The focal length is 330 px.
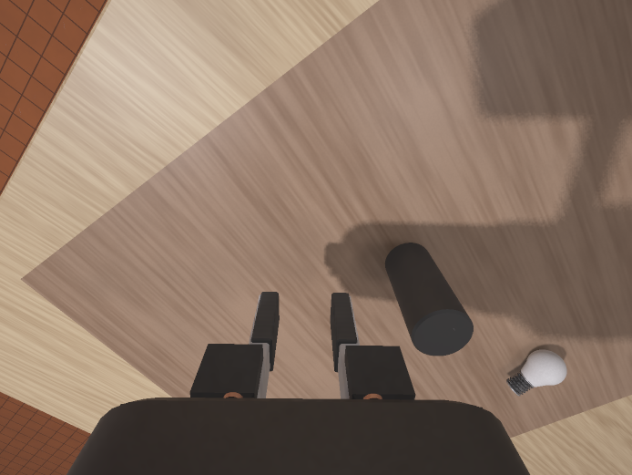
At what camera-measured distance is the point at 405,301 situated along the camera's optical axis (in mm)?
151

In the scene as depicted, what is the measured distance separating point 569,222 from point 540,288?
44 millimetres

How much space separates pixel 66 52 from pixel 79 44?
3.3 cm

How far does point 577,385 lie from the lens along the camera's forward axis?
23.9cm

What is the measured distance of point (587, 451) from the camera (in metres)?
0.275

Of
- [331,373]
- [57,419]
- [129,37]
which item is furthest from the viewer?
[57,419]

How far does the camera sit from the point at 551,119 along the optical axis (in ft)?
0.514

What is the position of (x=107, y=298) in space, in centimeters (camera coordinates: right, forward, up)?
(-12.7, 20.1, -3.7)

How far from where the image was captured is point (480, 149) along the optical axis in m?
0.163

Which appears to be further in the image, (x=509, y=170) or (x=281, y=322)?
(x=281, y=322)

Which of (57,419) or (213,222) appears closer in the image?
(213,222)

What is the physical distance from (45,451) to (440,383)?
1.678 meters

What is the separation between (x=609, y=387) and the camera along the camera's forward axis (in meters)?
0.240

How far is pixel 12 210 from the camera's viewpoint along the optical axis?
0.175 metres

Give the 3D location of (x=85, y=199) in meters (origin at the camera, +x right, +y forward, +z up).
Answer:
(-0.121, 0.173, 0.020)

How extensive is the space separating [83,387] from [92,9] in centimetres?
72.1

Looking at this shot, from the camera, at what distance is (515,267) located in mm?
194

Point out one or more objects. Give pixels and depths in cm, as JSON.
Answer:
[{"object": "bulb", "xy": [538, 372], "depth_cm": 20.9}, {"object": "cylinder", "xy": [427, 302], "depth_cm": 14.0}]
